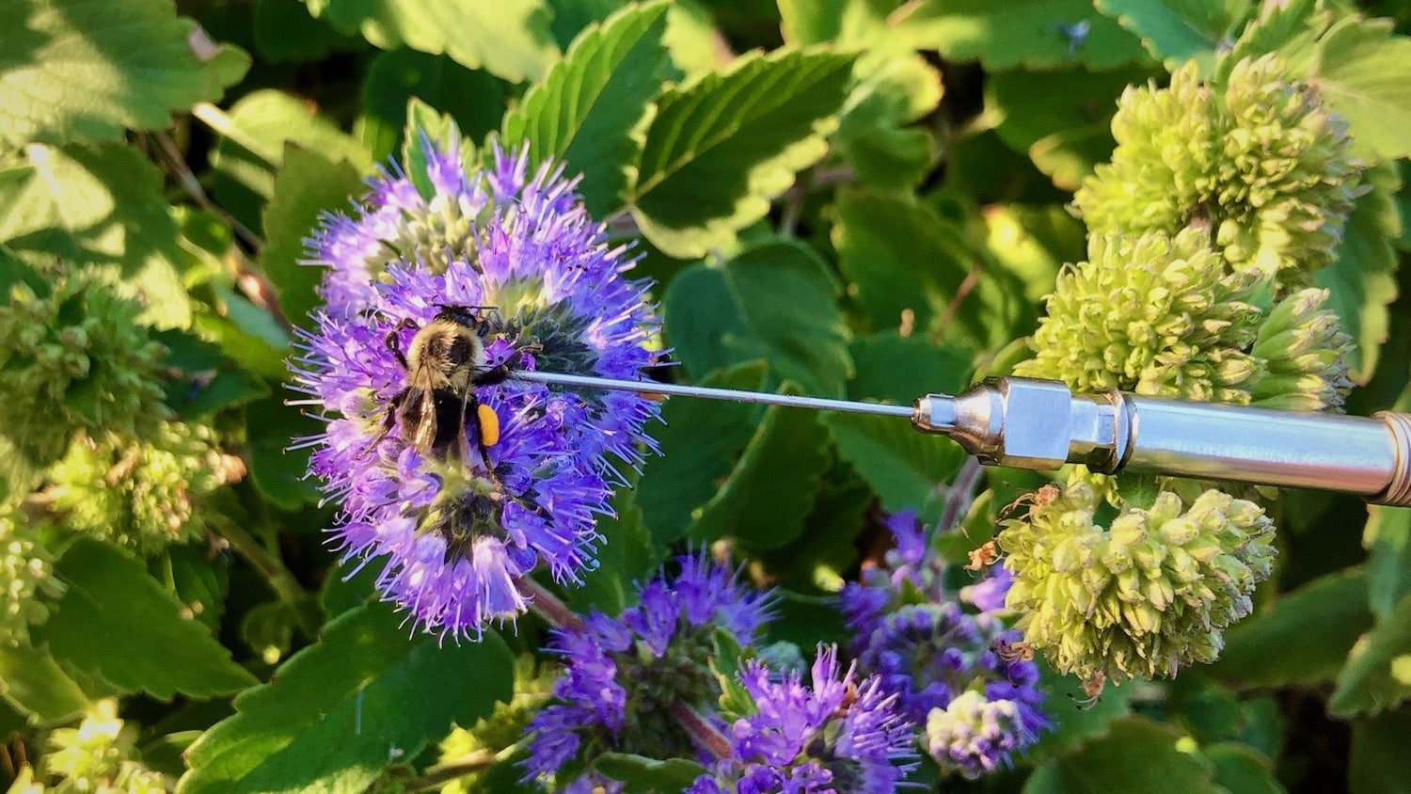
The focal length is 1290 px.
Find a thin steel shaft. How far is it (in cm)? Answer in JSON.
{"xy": [716, 394], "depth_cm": 12.1}
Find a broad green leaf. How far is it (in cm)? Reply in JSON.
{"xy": [133, 630], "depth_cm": 14.7}
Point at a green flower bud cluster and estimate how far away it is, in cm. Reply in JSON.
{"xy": [1187, 330], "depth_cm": 12.5}
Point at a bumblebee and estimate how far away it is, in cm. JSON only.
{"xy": [448, 386], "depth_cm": 11.2}
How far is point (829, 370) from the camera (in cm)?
17.9
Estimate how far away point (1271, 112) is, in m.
0.135
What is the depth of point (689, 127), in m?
0.165
